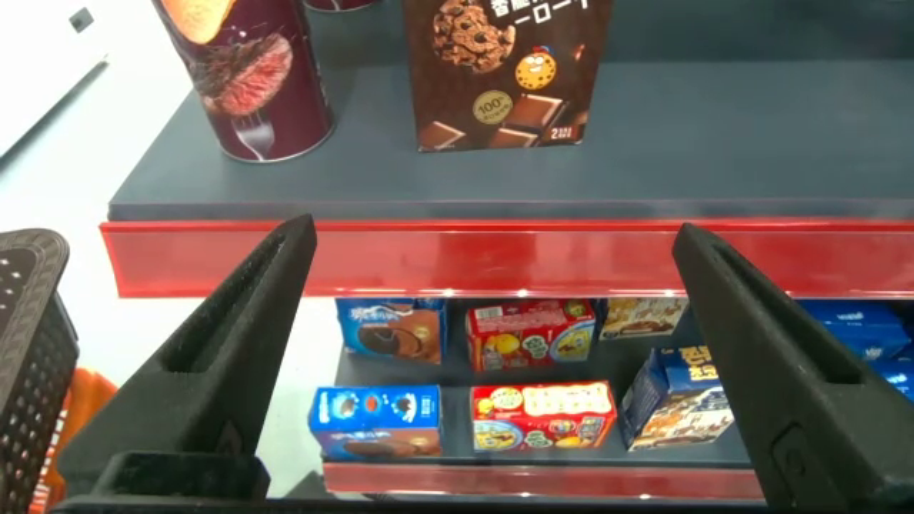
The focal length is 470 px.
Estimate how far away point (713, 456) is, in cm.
49.5
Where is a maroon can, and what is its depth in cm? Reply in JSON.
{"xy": [243, 42], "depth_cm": 19.6}
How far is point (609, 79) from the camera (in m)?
0.279
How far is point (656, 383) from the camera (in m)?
0.433
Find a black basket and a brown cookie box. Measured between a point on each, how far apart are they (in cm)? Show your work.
Black basket: pixel (23, 434), depth ≈ 25.9 cm
Brown cookie box: pixel (471, 43), depth ≈ 20.0 cm
Gap across the image ≈ 31.3 cm
Depth gap = 25.9 − 20.0 = 5.9 cm
Straight-line distance = √(gap across the image² + depth gap²) = √(31.3² + 5.9²) = 31.9 cm
